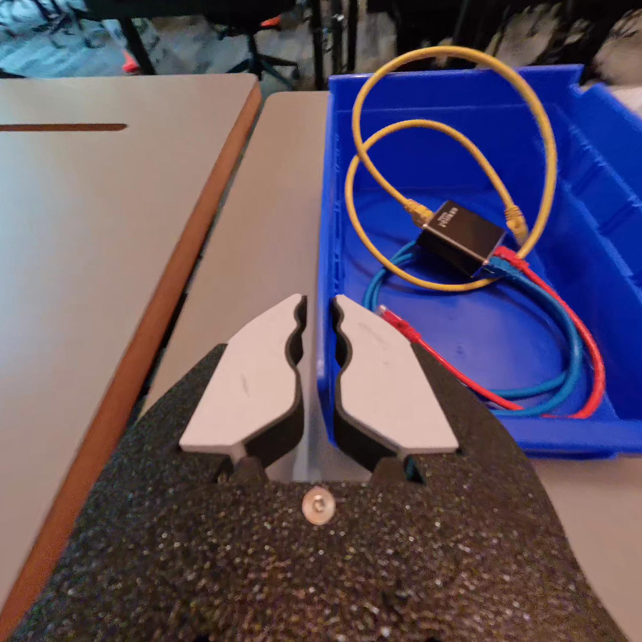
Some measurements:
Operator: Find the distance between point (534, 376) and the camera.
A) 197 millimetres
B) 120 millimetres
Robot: A
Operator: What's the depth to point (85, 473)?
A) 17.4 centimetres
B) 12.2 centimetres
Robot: A
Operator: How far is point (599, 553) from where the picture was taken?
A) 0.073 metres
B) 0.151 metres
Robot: B
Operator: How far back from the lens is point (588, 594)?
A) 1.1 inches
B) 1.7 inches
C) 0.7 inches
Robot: B
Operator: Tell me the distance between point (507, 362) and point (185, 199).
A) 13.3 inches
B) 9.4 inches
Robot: A
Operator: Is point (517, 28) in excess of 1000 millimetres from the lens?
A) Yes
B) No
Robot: A
